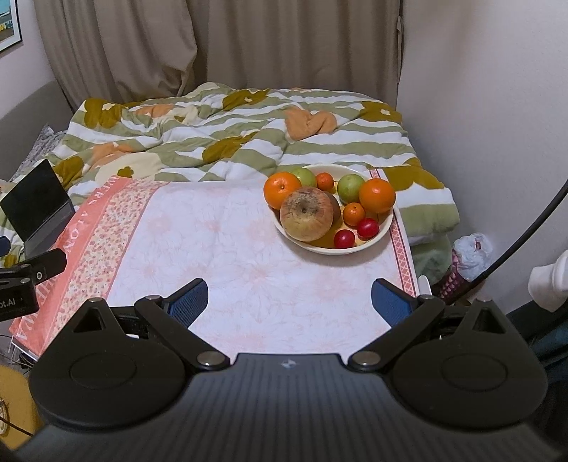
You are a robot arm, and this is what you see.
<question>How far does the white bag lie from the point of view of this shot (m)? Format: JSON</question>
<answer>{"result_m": 0.684}</answer>
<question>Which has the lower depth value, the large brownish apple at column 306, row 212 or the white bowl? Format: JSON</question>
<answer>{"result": "large brownish apple"}</answer>
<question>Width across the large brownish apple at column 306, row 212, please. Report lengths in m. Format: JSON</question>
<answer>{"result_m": 0.073}</answer>
